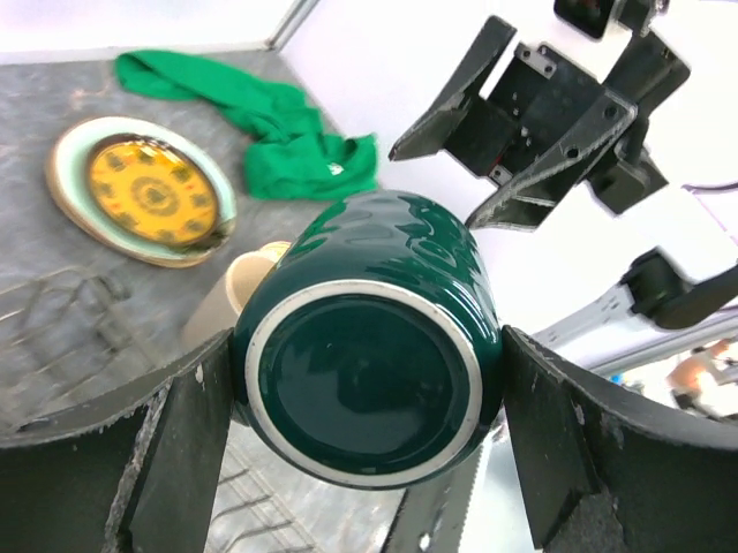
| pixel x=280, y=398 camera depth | 4.9 in |
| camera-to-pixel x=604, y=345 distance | 38.4 in |
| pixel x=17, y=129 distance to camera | 18.5 in |
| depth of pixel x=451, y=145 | 14.0 in |
